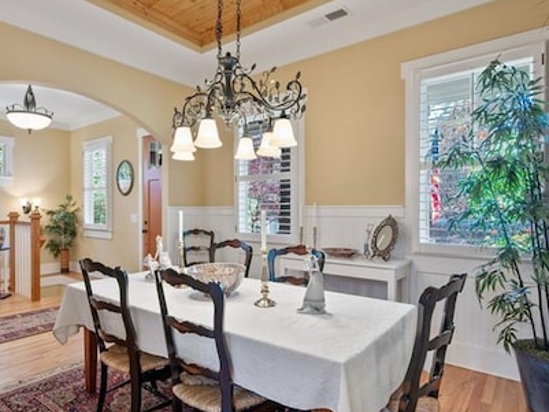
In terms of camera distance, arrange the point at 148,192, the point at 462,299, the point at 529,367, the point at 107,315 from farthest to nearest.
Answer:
the point at 148,192 → the point at 462,299 → the point at 529,367 → the point at 107,315

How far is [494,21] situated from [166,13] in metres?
2.71

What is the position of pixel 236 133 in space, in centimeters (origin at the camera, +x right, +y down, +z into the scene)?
(-50, -88, 460)

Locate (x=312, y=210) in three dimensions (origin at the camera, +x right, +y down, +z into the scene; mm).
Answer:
(362, 46, 3973)

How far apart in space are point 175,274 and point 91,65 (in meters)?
2.94

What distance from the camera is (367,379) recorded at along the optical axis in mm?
1491

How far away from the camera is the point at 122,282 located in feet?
5.98

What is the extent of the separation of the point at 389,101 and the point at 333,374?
9.18ft

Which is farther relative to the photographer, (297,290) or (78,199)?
(78,199)

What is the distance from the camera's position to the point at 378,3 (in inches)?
129

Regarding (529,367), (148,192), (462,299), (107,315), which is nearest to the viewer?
(107,315)

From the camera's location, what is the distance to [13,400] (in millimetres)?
2308

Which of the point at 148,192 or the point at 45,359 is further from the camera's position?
the point at 148,192

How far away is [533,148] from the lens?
2.63 m

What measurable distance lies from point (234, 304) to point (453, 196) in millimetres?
2112

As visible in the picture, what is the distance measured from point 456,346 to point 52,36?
4.37 metres

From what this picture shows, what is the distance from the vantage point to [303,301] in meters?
2.02

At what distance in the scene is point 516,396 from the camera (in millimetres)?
2815

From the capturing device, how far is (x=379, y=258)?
3441mm

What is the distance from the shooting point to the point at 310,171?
4.05 metres

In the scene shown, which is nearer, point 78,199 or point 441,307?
point 441,307

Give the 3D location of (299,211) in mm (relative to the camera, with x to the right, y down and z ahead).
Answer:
(231, 62, 4099)

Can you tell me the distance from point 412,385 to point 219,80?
70.5 inches
